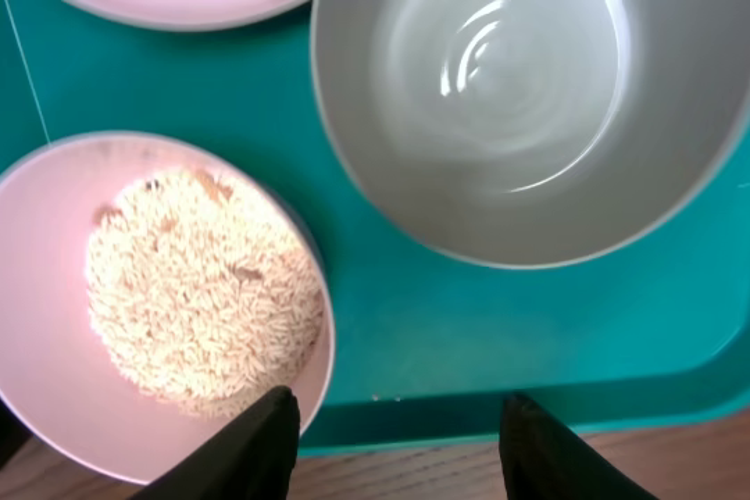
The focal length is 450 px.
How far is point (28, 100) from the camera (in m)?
0.17
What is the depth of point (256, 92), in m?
0.17
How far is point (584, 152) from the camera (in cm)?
16.6
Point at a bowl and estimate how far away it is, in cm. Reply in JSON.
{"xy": [536, 118], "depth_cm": 16.4}
